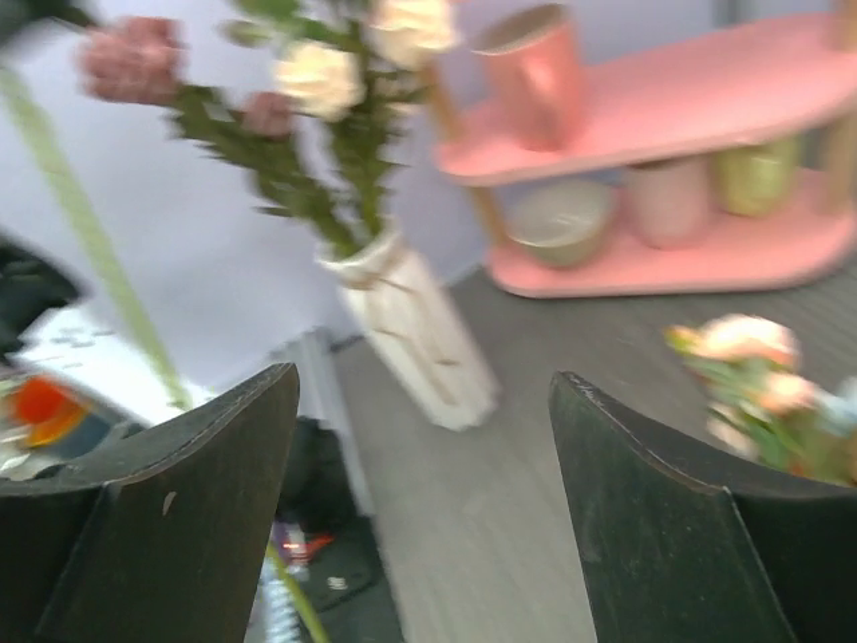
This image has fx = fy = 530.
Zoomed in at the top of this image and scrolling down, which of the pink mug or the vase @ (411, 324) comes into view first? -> the pink mug
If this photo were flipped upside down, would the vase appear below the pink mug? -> no
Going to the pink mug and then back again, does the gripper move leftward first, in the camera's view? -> no
